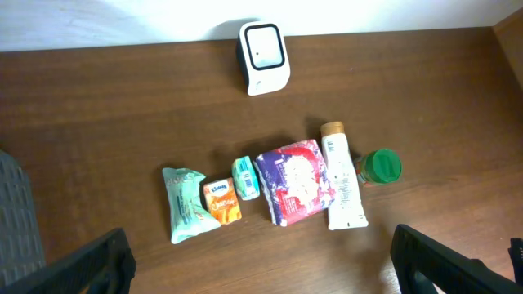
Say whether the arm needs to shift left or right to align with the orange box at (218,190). left
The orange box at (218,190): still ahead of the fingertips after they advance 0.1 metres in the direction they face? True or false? true
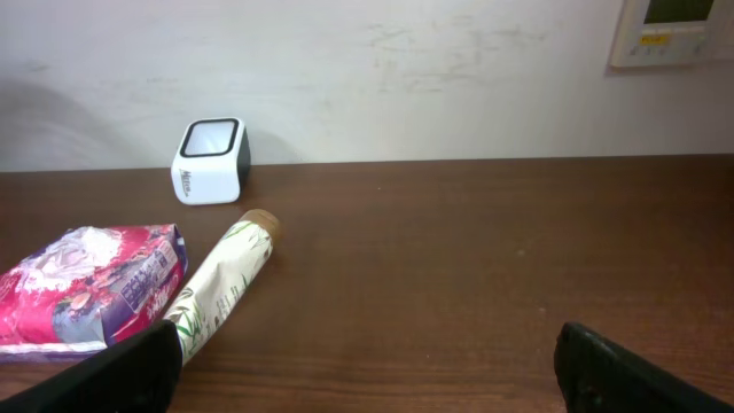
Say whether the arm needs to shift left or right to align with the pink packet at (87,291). left
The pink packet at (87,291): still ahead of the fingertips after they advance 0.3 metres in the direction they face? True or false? false
